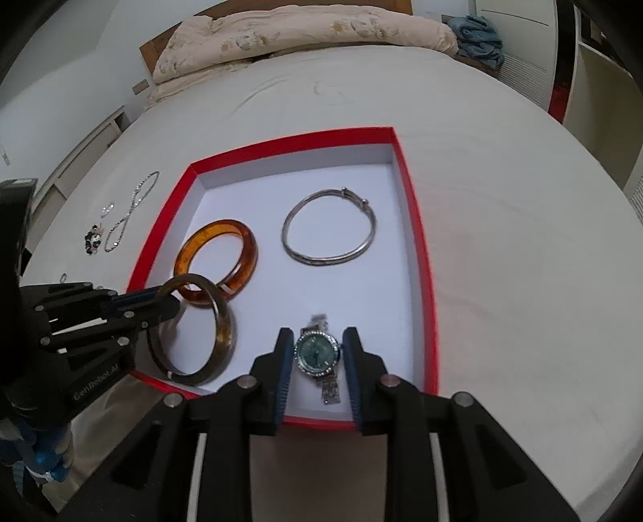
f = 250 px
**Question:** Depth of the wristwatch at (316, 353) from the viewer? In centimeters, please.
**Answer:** ~11.6 centimeters

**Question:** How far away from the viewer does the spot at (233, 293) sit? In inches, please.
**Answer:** ~6.0 inches

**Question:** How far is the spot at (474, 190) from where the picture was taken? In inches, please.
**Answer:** ~6.6 inches

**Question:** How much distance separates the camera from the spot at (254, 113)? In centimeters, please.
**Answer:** ~34.6 centimeters

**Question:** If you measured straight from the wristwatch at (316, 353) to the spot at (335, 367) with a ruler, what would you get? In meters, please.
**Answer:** ~0.012 meters

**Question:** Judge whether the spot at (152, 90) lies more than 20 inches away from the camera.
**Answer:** Yes

